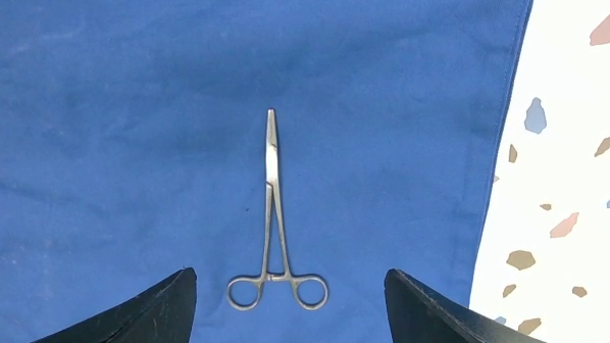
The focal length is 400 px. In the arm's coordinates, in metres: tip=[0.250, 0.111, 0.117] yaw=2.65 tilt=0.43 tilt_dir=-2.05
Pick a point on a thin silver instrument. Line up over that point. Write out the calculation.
Thin silver instrument: at (272, 193)
Spot straight below the gripper: (292, 187)
Gap right in the picture ≈ -0.012 m
Gap up in the picture ≈ -0.004 m
Picture right, in the arm's axes = (cos(yaw), sin(yaw)) = (cos(2.65), sin(2.65)) = (-0.882, 0.472)
Picture up, in the arm's axes = (-sin(yaw), cos(yaw)) = (-0.472, -0.882)
Move = gap right × picture right + gap up × picture up = -0.012 × (-0.882, 0.472) + (-0.004) × (-0.472, -0.882) = (0.012, -0.002) m
Target = tip + move = (0.250, 0.111) + (0.012, -0.002) = (0.262, 0.109) m
Length of the move = √(0.012² + (-0.002)²) = 0.012 m
Lined up before moving (within 0.02 m)? 0.012 < 0.02, so yes
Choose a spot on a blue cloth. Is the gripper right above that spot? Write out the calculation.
Blue cloth: at (116, 97)
Spot straight below the gripper: (292, 187)
Gap right in the picture ≈ -0.093 m
Gap up in the picture ≈ 0.053 m
Picture right, in the arm's axes = (cos(yaw), sin(yaw)) = (cos(2.65), sin(2.65)) = (-0.882, 0.472)
Picture up, in the arm's axes = (-sin(yaw), cos(yaw)) = (-0.472, -0.882)
Move = gap right × picture right + gap up × picture up = -0.093 × (-0.882, 0.472) + 0.053 × (-0.472, -0.882) = (0.057, -0.091) m
Target = tip + move = (0.250, 0.111) + (0.057, -0.091) = (0.307, 0.020) m
Length of the move = √(0.057² + (-0.091)²) = 0.107 m
Lined up (within 0.02 m)? 0.107 ≥ 0.02, so no
